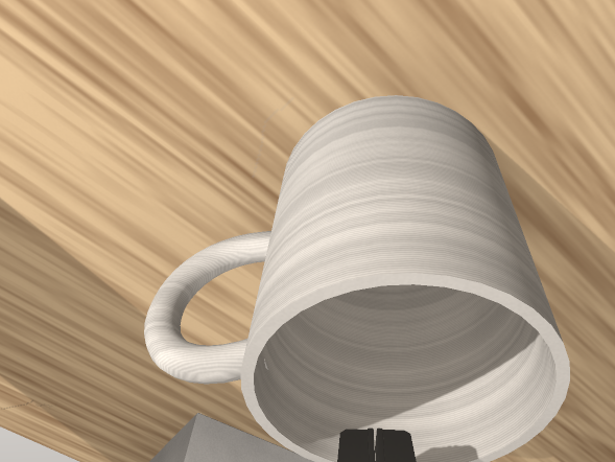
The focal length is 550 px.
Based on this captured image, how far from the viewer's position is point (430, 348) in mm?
177

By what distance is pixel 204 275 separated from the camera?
6.99 inches

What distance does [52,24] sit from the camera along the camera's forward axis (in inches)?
6.50

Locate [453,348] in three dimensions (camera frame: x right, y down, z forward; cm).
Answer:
(4.7, 3.7, 17.2)

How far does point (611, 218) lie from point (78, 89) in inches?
7.21

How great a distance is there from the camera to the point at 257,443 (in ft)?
0.94

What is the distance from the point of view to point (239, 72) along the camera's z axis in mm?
169

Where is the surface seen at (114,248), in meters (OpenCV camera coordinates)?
(-0.074, 0.007, 0.216)

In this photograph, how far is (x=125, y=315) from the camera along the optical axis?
239mm

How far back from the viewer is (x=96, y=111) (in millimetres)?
181

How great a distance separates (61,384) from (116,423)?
37 mm

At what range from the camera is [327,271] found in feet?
0.37

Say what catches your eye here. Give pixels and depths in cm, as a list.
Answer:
- mug (384, 343): 18.4 cm

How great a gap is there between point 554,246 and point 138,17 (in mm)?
159
